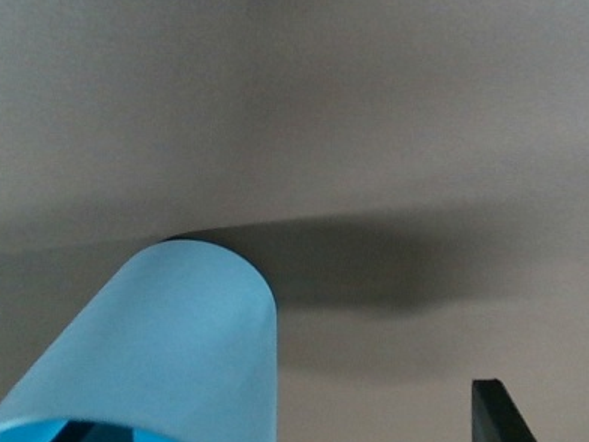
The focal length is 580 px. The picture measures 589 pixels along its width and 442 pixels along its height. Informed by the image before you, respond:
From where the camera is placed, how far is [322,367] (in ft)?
0.75

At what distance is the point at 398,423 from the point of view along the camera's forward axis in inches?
9.49

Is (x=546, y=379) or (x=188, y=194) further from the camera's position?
(x=546, y=379)

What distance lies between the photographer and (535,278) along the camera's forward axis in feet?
0.65

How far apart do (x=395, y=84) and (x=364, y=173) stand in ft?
0.10

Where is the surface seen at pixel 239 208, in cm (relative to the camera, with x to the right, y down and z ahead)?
(-1.8, -0.5, 19.4)

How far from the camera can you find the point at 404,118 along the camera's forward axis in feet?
0.56

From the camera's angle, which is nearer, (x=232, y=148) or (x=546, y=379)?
(x=232, y=148)

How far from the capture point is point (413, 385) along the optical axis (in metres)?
0.23

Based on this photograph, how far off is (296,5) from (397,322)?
11.8 cm

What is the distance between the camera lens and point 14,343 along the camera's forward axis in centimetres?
23.9

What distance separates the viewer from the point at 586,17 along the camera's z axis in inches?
5.89

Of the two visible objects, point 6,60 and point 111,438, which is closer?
point 111,438

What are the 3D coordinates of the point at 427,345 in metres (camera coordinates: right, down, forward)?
(0.050, 0.046, 0.217)

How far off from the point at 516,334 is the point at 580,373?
0.03 m

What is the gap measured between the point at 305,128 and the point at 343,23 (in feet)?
0.11

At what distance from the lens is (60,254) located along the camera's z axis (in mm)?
213

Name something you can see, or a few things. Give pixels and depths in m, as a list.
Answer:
- sky-blue cup (143, 391): 0.136 m
